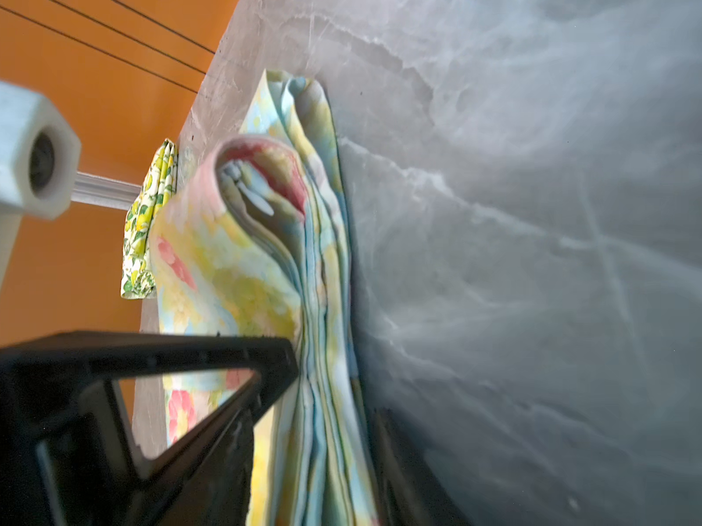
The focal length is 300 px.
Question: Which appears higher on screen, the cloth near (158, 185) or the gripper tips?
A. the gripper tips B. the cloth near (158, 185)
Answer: B.

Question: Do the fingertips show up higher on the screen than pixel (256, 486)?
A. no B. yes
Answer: B.

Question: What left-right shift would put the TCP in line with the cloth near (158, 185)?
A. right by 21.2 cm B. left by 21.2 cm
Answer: B.

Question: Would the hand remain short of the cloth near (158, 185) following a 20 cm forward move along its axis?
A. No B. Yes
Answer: B.

